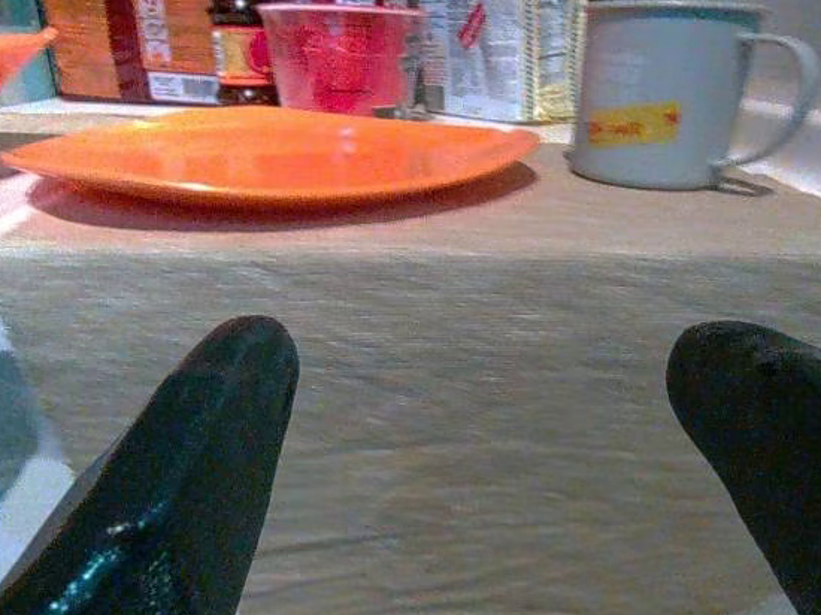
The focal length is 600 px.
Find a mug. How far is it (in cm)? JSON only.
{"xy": [667, 60], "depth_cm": 26.7}
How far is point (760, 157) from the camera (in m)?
0.275
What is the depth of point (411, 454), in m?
0.234
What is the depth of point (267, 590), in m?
0.266
